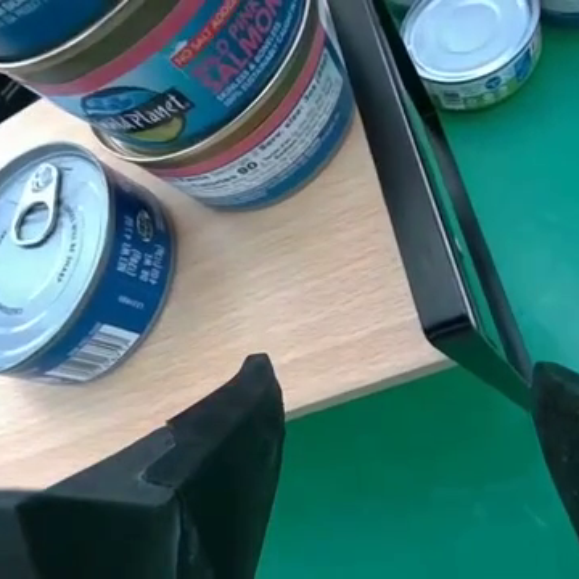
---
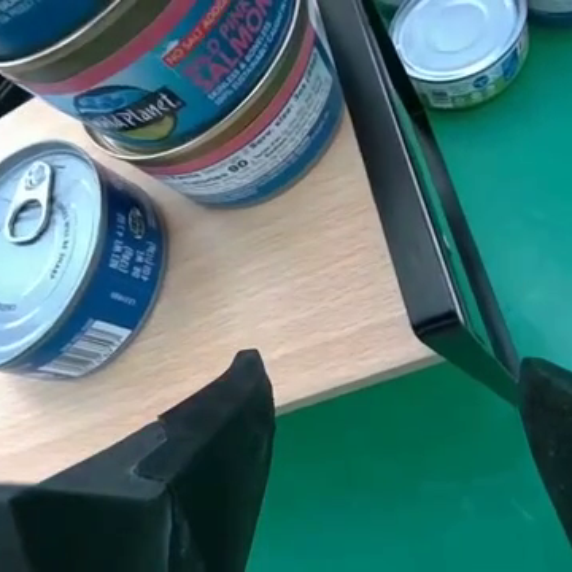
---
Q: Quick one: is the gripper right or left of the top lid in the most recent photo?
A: Right
